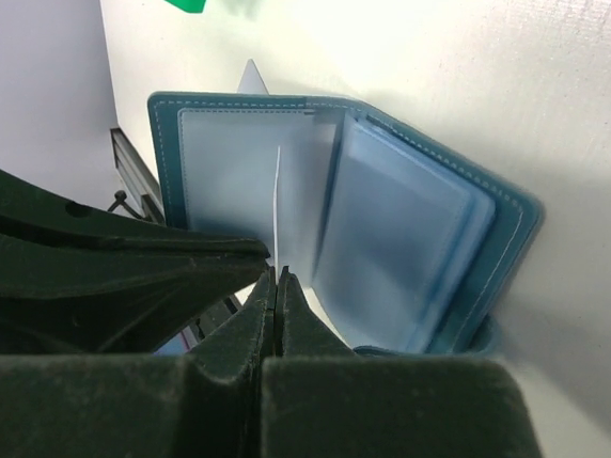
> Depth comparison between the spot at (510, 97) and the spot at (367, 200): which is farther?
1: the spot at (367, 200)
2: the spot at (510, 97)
1: the spot at (367, 200)
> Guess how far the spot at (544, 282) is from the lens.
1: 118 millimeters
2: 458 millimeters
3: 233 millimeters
1: 118 millimeters
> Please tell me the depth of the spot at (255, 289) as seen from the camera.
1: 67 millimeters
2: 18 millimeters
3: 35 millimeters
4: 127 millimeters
4: 127 millimeters
